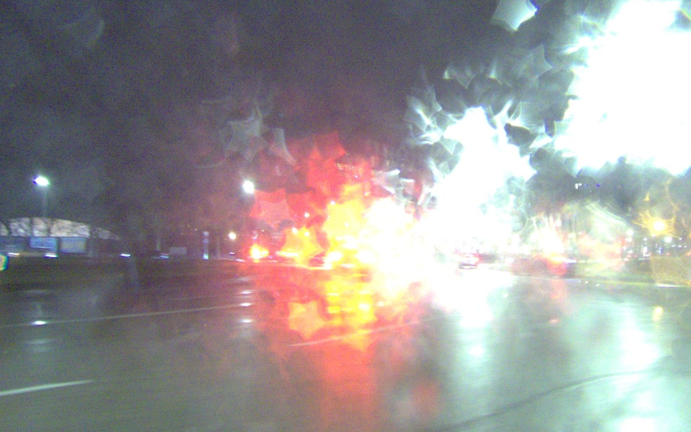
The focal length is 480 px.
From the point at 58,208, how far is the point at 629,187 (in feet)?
281

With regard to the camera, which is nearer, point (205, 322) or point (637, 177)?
point (205, 322)

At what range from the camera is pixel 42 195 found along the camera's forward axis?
78.9 metres

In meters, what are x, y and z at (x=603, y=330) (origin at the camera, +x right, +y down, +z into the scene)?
(4.54, 1.92, 8.27)

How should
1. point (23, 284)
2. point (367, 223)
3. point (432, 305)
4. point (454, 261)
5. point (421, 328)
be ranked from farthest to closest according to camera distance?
1. point (367, 223)
2. point (454, 261)
3. point (23, 284)
4. point (432, 305)
5. point (421, 328)

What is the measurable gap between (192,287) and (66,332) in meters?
6.82

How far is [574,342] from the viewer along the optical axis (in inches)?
290

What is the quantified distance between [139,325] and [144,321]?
1.69 feet

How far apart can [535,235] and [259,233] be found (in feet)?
105

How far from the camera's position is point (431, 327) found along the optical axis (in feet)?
27.6

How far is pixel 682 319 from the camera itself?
9249mm

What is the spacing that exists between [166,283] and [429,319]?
31.1ft

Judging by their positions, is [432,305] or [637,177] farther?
[637,177]

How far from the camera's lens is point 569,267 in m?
27.6

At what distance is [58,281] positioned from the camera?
13.9 metres

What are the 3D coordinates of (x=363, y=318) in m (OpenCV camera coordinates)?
(0.34, 1.90, 9.08)

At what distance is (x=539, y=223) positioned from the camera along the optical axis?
44.8 meters

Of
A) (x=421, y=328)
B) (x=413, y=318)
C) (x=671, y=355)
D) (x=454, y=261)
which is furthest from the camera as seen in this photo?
(x=454, y=261)

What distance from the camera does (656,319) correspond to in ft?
31.9

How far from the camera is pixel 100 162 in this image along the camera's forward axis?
23386mm

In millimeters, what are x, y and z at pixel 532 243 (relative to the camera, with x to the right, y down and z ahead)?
(17606, 2481, 44929)

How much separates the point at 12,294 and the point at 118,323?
5.55 meters

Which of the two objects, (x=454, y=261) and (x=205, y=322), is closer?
(x=205, y=322)
